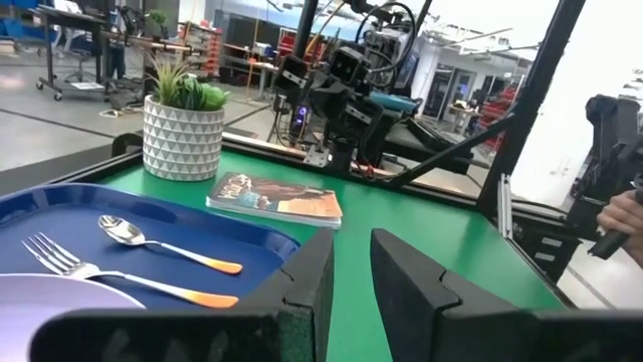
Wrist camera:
From the jaws, how far left or right is the fork at (58, 260) in cm? Positive means left.
Answer: 33.7
to reach the plate at (38, 296) do the jaws go right? (yes/no)
Answer: No.
Determine if the end effector, advanced 10 centimeters along its pointing direction, would still be short of the plate at (38, 296). (yes/no)
Answer: Yes.
Along the gripper's pointing direction, would the fork at (58, 260) lie beyond a 50 centimeters advance? (yes/no)
Answer: No.
